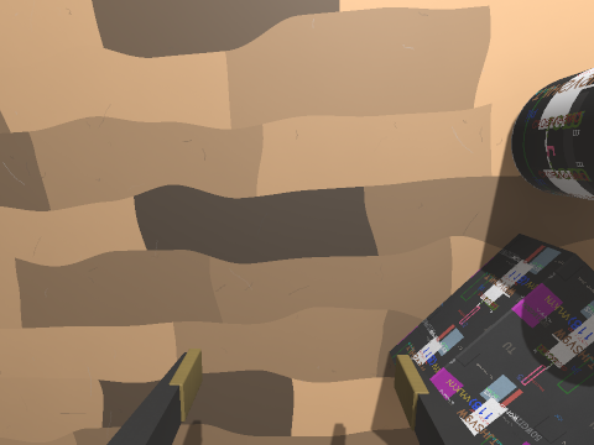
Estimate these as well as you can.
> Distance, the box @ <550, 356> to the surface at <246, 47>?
Somewhere around 23.5 centimetres.
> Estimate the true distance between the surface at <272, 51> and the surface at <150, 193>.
Approximately 11.8 centimetres.
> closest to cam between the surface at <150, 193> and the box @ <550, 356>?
It's the box @ <550, 356>.
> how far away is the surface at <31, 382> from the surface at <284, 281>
Around 21.0 centimetres.
